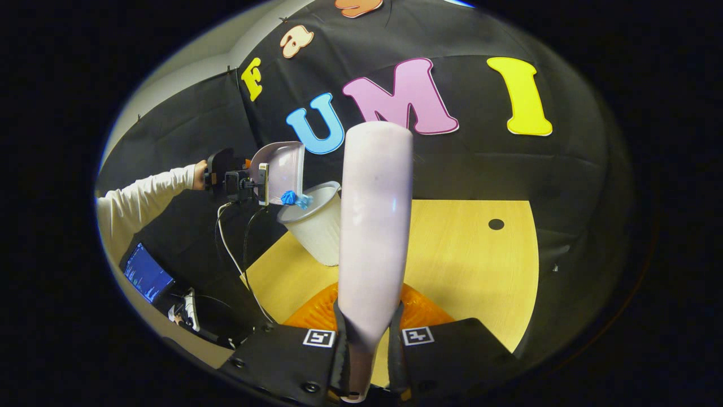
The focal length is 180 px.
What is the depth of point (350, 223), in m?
0.087
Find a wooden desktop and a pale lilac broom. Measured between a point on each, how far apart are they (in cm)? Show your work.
Wooden desktop: at (469, 265), depth ≈ 35.9 cm
Pale lilac broom: at (372, 226), depth ≈ 8.3 cm
Gap in the image plane ≈ 28.8 cm
Depth gap = 35.9 − 8.3 = 27.6 cm
Total distance = √(gap in the image plane² + depth gap²) = √(28.8² + 27.6²) = 39.9 cm
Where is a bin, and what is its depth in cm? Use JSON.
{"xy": [316, 226], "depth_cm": 42.8}
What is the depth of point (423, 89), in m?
0.402
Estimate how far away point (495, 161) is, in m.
0.451
